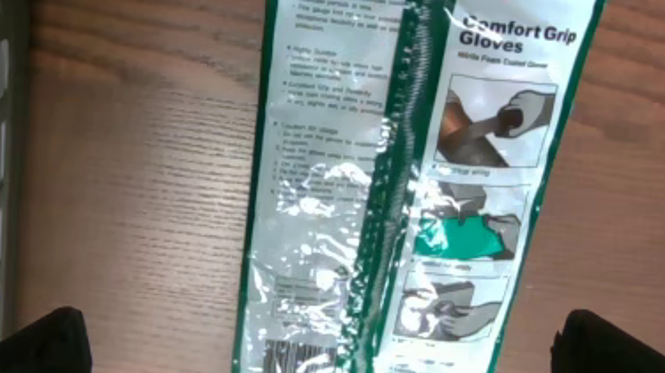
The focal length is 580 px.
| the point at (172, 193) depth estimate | 27 cm |
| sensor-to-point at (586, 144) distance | 27 cm |
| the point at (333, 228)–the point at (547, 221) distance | 11 cm |
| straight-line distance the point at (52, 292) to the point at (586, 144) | 27 cm |
